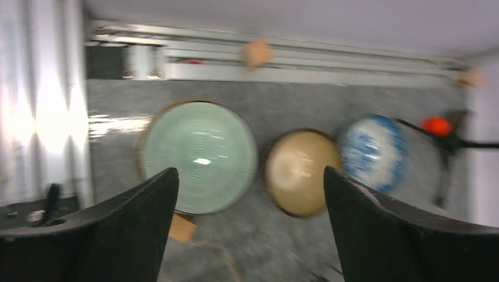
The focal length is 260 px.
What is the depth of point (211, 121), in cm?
28.6
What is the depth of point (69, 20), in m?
0.27
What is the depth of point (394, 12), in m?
0.34
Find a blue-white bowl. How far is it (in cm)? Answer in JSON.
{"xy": [373, 146], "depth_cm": 40.7}
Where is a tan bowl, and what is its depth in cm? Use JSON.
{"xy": [303, 152], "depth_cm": 35.7}
